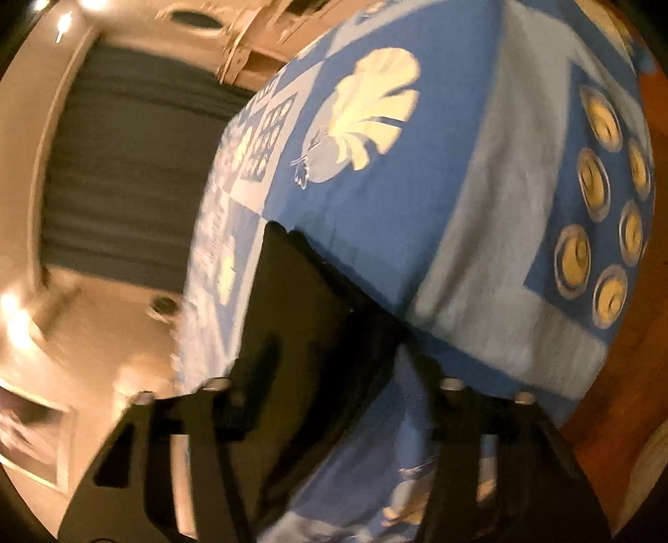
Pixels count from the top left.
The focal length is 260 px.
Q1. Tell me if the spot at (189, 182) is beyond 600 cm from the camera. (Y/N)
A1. N

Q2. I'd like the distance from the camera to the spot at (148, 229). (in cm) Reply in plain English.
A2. The depth of the spot at (148, 229) is 243.2 cm.

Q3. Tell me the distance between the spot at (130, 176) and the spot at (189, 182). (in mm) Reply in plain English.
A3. From the spot at (130, 176) to the spot at (189, 182) it is 781 mm.

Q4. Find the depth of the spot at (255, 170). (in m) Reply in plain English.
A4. The camera sees the spot at (255, 170) at a depth of 0.388 m.

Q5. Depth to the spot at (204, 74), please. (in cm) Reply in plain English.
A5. The camera sees the spot at (204, 74) at a depth of 202.8 cm.

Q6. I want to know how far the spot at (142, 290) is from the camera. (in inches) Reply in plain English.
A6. The depth of the spot at (142, 290) is 104.4 in.

